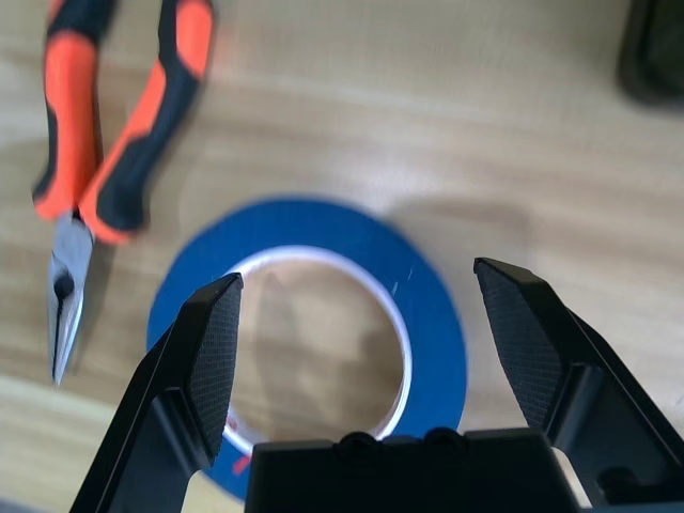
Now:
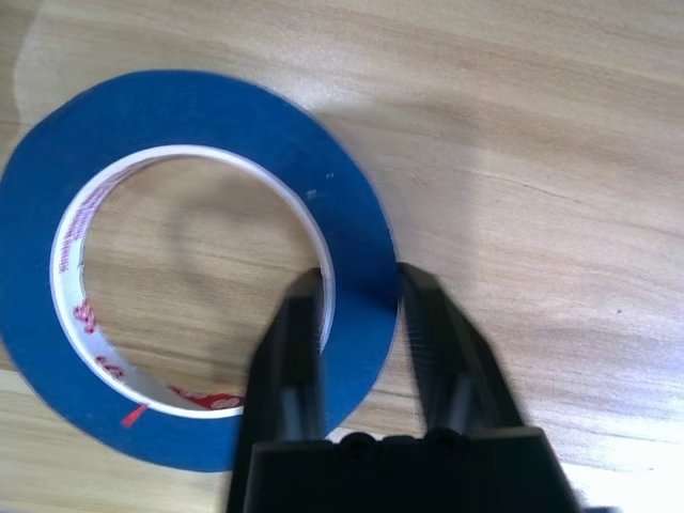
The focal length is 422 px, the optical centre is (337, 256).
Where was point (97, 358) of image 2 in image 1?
hidden
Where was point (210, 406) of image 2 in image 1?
hidden
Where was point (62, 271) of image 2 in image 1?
hidden
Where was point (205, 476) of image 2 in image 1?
out of view
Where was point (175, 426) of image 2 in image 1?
hidden
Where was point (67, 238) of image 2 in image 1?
hidden
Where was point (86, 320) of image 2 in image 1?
hidden
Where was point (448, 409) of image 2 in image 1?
on the gripper
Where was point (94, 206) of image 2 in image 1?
hidden
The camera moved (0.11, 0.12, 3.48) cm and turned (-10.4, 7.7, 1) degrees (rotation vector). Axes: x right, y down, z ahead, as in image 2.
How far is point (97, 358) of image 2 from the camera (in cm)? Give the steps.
Same point in image 1: hidden, so can't triangulate
Estimated depth ≈ 14.0 cm
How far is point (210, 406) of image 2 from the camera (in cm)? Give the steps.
Same point in image 1: hidden, so can't triangulate
Estimated depth ≈ 14.5 cm
